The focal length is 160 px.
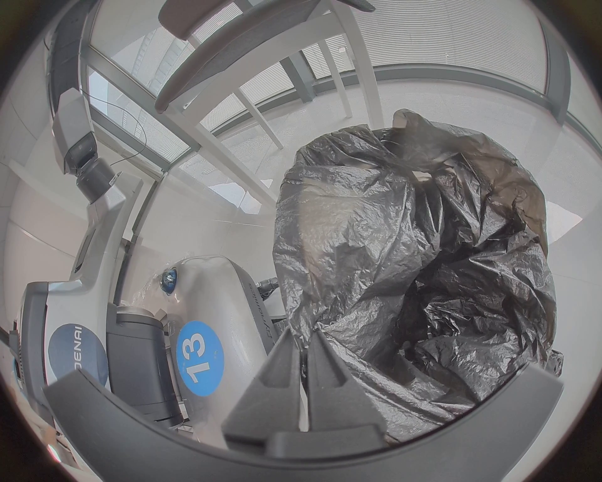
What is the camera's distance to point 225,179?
835mm

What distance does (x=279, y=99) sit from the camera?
33.09 inches

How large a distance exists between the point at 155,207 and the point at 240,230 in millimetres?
1940

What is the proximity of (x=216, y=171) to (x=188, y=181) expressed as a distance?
503mm

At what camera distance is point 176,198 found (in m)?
1.213

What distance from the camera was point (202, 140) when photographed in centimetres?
27.3

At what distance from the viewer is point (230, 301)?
200 mm

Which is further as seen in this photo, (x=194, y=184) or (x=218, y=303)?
(x=194, y=184)

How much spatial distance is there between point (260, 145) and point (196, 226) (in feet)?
1.826

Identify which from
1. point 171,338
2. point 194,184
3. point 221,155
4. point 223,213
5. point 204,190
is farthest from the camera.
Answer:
point 194,184

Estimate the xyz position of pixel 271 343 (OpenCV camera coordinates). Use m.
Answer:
(-0.039, 0.133, 0.189)

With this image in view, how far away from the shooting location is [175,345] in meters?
0.176

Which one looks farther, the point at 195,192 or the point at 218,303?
the point at 195,192

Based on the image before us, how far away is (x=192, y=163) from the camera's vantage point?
4.555 feet

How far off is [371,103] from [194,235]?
91.4 centimetres

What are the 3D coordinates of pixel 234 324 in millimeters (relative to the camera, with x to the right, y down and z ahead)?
(-83, 102, 179)

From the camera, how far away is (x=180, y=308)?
0.651 ft

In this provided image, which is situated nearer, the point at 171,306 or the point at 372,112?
the point at 171,306

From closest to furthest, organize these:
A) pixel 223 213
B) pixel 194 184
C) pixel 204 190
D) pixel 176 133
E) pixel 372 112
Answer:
pixel 372 112, pixel 223 213, pixel 204 190, pixel 194 184, pixel 176 133

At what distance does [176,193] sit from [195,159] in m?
0.403

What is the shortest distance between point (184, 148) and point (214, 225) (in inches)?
71.97

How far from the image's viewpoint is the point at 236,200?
0.690 m

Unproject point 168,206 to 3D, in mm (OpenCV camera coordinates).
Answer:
(-1277, -337, 1277)
